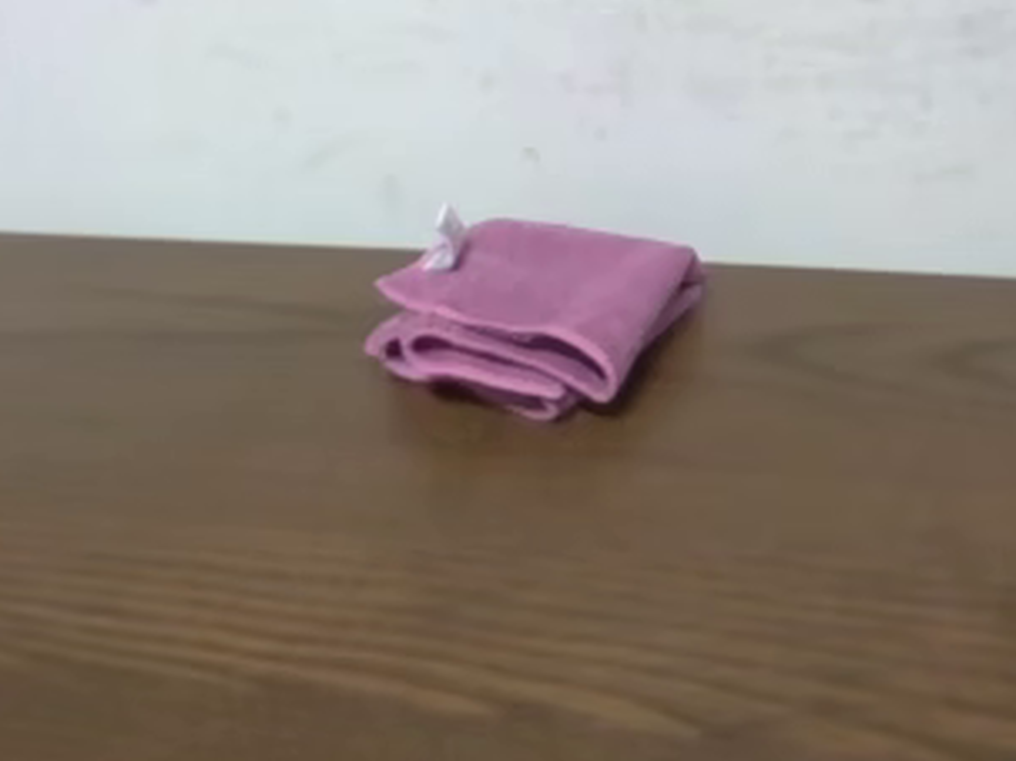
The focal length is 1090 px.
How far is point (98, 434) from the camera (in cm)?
47.3
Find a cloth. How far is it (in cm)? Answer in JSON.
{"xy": [528, 326], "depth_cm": 45.2}
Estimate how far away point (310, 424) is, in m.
0.475
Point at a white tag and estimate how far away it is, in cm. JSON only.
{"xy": [444, 256], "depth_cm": 50.0}
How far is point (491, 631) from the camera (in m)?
0.362
